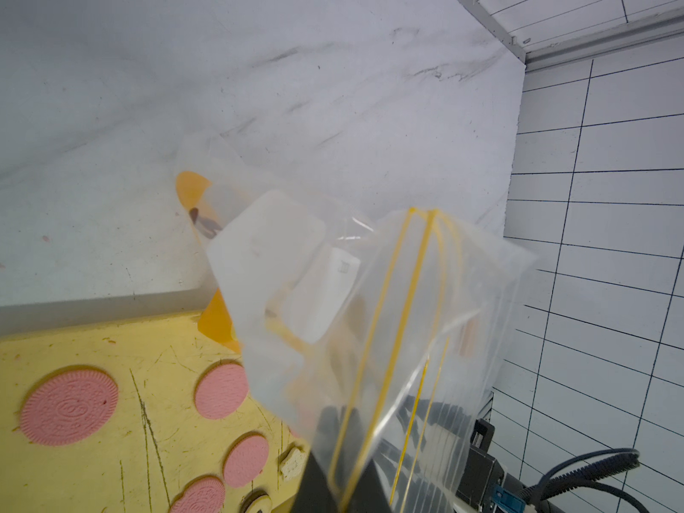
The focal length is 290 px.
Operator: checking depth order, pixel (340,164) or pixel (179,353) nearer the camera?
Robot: pixel (179,353)
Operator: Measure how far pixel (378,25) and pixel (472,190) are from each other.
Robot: 302mm
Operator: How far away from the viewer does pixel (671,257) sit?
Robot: 496mm
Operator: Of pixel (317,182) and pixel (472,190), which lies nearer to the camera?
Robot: pixel (317,182)
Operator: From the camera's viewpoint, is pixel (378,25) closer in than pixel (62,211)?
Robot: no
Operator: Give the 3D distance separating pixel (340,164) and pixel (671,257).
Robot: 599mm
